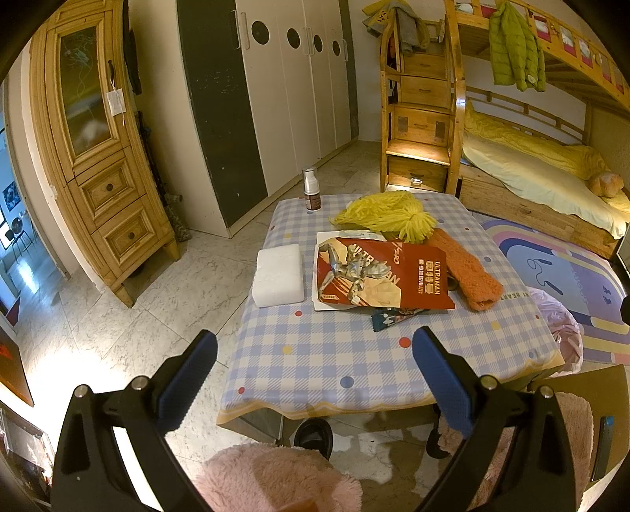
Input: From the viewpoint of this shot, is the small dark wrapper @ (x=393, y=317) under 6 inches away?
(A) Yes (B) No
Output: (B)
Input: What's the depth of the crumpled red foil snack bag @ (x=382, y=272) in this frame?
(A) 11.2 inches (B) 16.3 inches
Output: (A)
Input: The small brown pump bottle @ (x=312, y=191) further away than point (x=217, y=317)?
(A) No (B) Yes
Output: (A)
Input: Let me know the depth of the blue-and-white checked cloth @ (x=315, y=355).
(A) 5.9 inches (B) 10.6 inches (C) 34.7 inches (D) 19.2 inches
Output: (B)
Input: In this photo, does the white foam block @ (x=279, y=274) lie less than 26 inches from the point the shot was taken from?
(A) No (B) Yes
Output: (B)
